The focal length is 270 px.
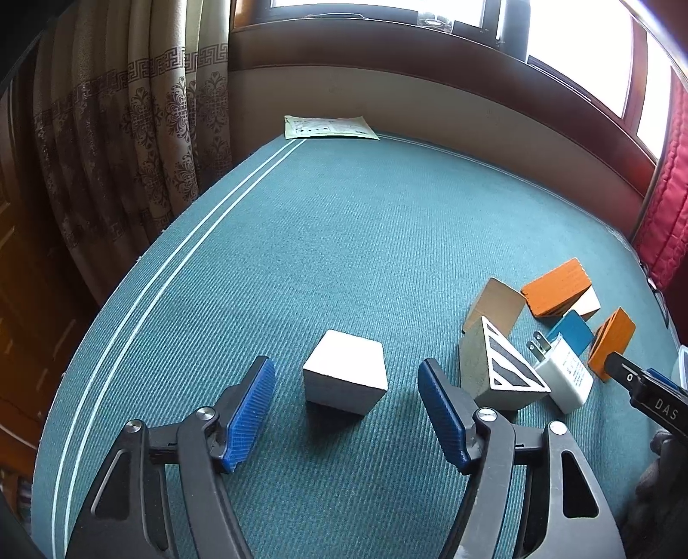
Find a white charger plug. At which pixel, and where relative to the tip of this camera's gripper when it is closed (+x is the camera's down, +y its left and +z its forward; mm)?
(563, 379), offset (17, -130, -20)

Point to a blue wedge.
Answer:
[572, 329]

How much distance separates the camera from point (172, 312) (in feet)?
0.452

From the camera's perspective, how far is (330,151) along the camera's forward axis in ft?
1.024

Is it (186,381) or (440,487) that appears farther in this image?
(186,381)

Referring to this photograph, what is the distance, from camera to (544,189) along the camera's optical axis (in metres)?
0.369

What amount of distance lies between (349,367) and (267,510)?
7.5 centimetres

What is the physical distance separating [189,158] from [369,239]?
1.589 feet

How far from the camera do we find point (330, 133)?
35.3cm

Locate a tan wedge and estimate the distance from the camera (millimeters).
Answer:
[495,305], 144 millimeters

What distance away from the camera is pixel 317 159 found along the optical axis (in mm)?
291

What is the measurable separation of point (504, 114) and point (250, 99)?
1.732 feet

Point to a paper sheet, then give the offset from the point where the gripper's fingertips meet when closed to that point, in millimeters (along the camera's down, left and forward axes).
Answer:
(329,128), offset (-295, 23, 234)

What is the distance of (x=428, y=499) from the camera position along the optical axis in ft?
0.290

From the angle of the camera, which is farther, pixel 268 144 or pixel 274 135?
pixel 274 135

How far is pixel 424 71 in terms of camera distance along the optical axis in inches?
13.65

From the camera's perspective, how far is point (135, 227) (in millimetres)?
546

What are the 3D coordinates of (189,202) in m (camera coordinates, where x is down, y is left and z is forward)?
(-0.200, 0.348, 0.497)

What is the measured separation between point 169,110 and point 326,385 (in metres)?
0.568

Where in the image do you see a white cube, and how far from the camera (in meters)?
[344,379], 0.094 meters

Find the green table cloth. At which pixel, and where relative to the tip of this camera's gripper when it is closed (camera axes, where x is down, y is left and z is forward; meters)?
(344, 241), offset (-0.072, -0.001, 0.063)

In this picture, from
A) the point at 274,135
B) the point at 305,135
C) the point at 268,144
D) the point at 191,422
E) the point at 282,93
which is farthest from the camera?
the point at 274,135

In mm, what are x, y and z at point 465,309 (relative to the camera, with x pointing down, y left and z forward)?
(12, -80, 163)
